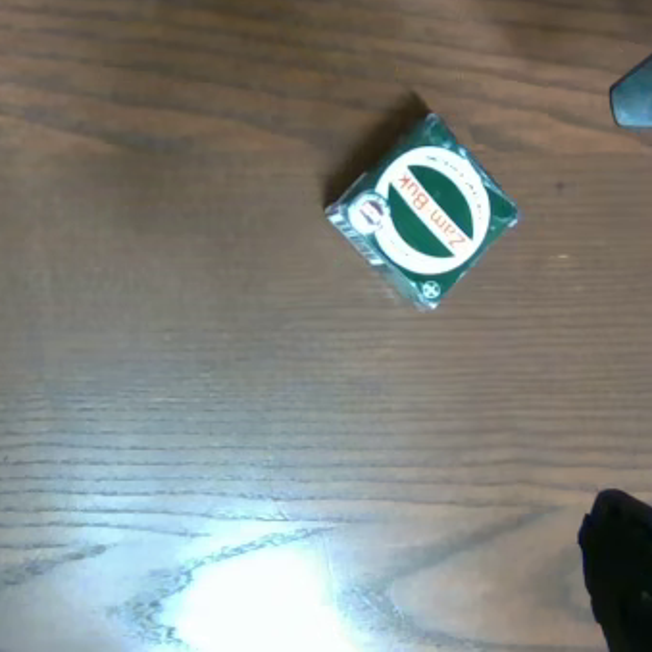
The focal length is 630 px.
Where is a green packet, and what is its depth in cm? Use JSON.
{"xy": [422, 212], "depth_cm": 27.6}
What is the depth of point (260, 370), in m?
0.298
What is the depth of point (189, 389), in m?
0.294
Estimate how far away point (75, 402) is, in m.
0.287
